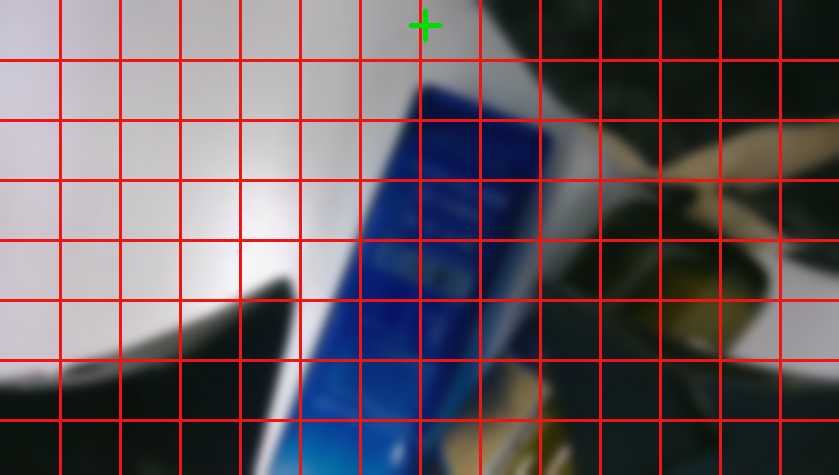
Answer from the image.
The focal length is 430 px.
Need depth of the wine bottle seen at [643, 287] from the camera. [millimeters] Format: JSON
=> {"result_mm": 168}
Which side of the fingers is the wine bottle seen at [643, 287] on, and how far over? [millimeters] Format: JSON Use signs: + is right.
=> {"right_mm": 91}
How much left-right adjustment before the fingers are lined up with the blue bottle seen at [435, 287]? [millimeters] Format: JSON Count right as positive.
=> {"right_mm": 9}
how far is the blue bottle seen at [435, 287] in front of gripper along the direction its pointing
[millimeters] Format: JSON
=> {"result_mm": 13}
